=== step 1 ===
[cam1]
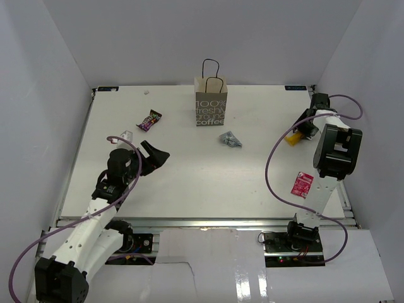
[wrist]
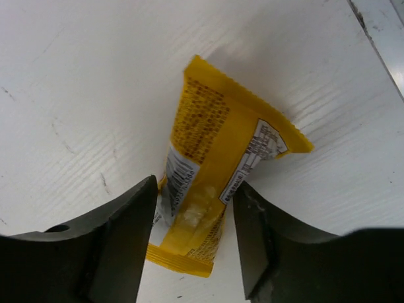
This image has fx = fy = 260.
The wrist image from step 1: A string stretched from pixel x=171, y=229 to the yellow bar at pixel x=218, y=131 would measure 2.5in.
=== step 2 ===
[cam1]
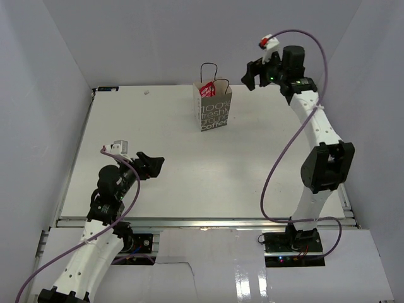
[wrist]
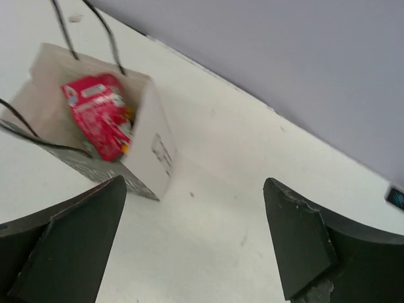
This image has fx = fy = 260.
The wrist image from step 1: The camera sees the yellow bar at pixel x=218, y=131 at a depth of 4.2in.
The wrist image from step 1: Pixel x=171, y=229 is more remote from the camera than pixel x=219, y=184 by 0.9in.
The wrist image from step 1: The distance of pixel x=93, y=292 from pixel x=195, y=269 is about 3.8in.
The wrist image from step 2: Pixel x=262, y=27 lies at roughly 14.5in from the camera.
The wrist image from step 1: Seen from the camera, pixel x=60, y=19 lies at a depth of 5.2in.
